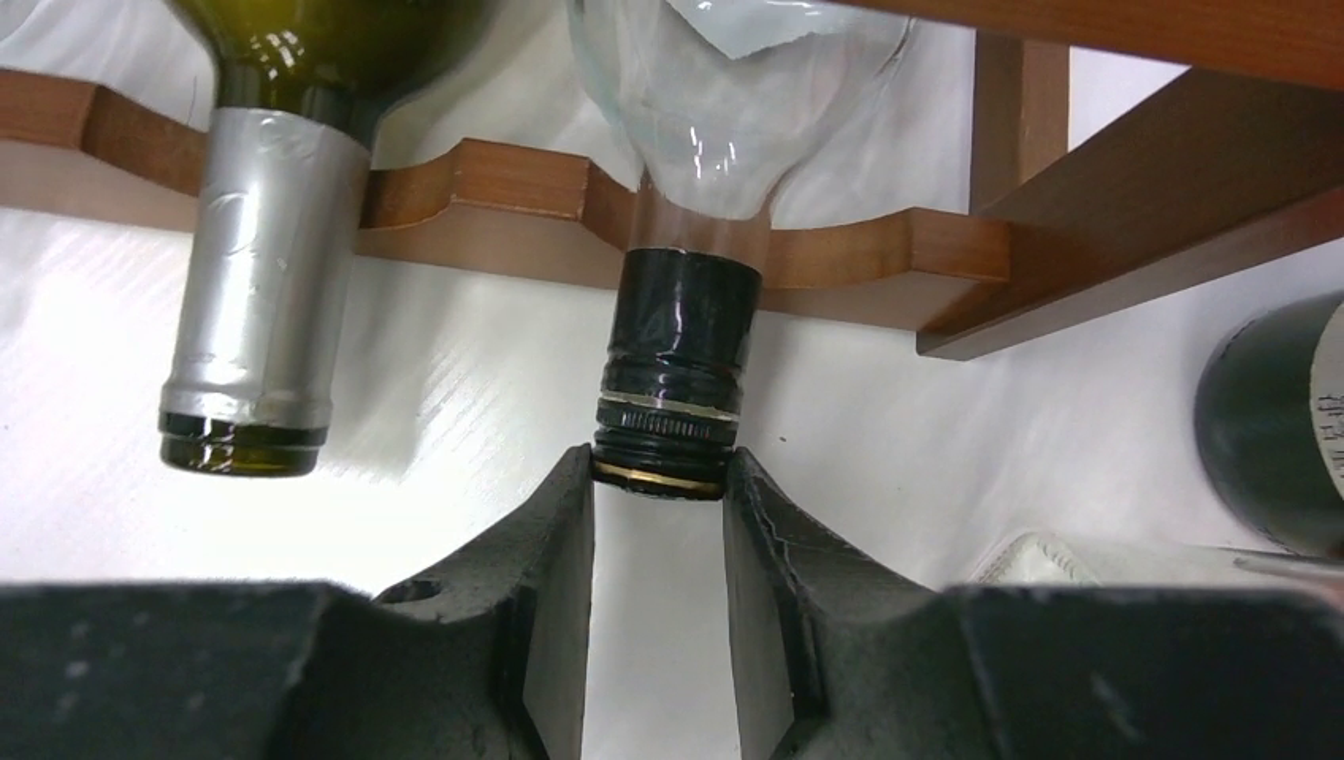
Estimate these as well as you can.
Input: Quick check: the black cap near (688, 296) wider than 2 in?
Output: no
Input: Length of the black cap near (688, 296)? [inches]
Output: 1.9 in
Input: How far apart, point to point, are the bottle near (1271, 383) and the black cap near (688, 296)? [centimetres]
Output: 15.3 cm
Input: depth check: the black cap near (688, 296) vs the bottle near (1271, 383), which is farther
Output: the bottle
